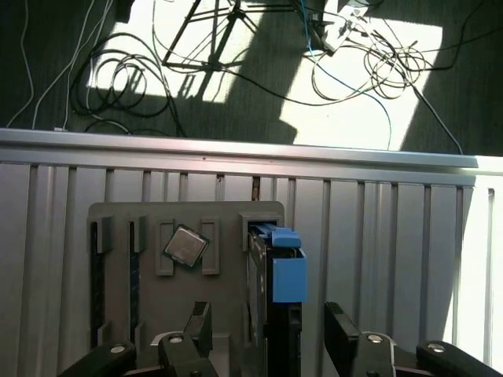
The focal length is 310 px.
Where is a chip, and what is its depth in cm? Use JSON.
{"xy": [186, 246], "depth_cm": 32.0}
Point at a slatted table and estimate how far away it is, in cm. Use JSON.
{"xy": [393, 244], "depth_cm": 35.6}
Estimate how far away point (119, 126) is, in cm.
117.3
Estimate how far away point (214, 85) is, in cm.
119.7
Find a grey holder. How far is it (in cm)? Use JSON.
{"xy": [228, 236], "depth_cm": 33.2}
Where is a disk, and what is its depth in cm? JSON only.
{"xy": [284, 276], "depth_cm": 18.5}
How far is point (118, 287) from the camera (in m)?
0.325
